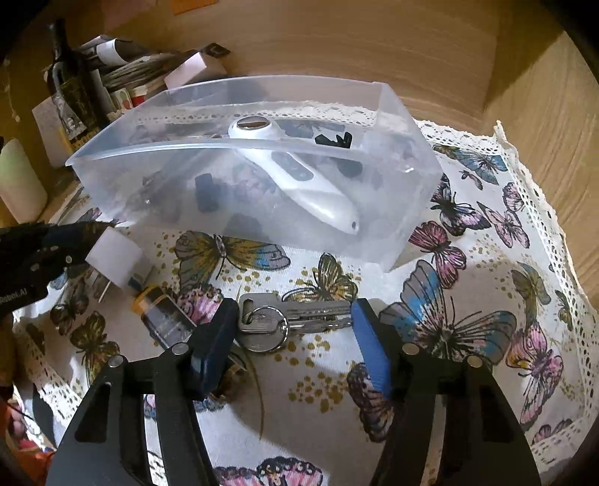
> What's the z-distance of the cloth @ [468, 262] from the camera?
The cloth @ [468, 262] sits about 5.3 inches away.
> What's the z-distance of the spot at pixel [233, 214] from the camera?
The spot at pixel [233, 214] sits about 5.1 inches away.
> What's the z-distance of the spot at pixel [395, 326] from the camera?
The spot at pixel [395, 326] sits about 4.4 inches away.
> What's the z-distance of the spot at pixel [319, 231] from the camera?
The spot at pixel [319, 231] sits about 5.0 inches away.
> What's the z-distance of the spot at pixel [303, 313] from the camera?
The spot at pixel [303, 313] sits about 4.7 inches away.
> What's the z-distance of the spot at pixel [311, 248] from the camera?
The spot at pixel [311, 248] sits about 5.6 inches away.
